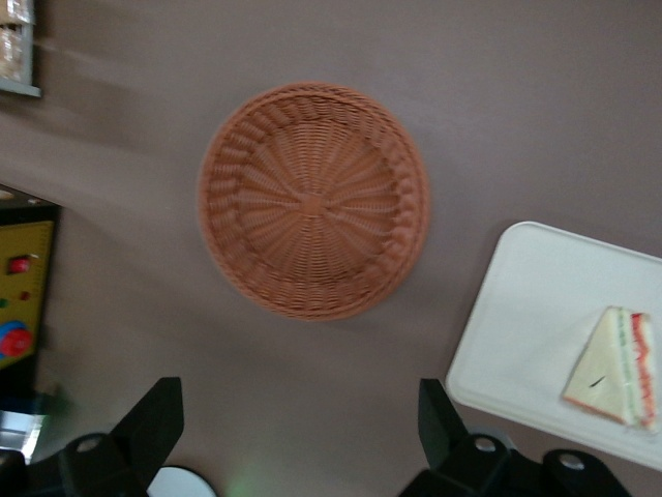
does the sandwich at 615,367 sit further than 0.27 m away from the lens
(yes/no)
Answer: yes
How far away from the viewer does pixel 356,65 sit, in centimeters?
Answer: ~50.8 cm
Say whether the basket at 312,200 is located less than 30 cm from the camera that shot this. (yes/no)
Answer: no
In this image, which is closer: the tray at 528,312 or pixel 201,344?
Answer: the tray at 528,312
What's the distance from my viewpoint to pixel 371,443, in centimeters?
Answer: ~60.1 cm
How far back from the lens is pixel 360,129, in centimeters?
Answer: ~50.2 cm
